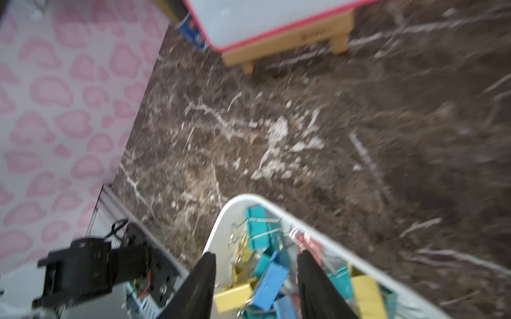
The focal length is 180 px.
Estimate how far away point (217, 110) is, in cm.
36.5
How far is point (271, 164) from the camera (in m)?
0.280
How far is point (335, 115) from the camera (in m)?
0.244
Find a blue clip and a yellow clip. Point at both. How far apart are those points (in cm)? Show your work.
Blue clip: pixel (268, 287), depth ≈ 19.4 cm
Yellow clip: pixel (231, 299), depth ≈ 20.9 cm
Difference across the image ≈ 4.8 cm
Depth difference = 20.9 − 19.4 = 1.5 cm
Straight-line distance = √(difference across the image² + depth difference²) = √(4.8² + 1.5²) = 5.0 cm
